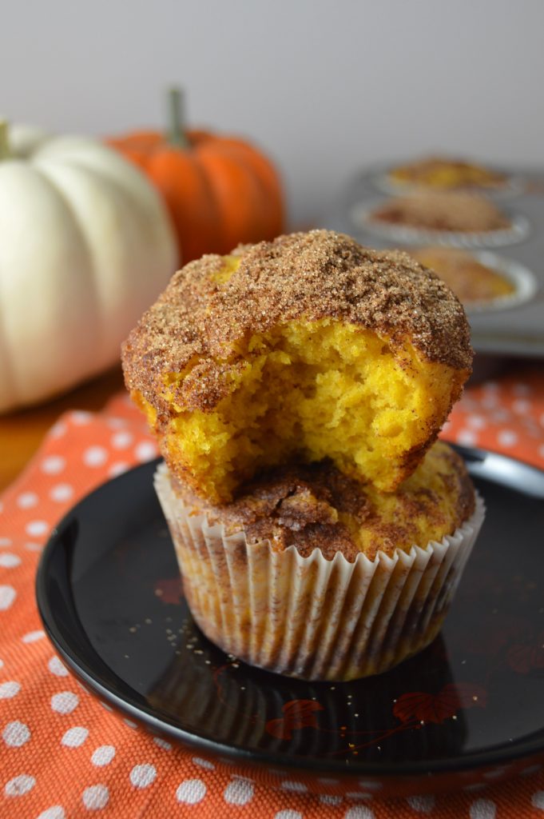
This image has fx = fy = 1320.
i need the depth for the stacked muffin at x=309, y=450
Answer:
approximately 29.9 cm
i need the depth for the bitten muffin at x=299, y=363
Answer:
approximately 28.7 cm
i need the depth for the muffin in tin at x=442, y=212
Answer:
approximately 57.5 cm
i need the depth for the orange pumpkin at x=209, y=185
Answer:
approximately 55.2 cm
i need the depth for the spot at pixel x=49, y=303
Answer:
approximately 42.6 cm
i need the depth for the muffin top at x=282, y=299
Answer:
approximately 27.3 cm
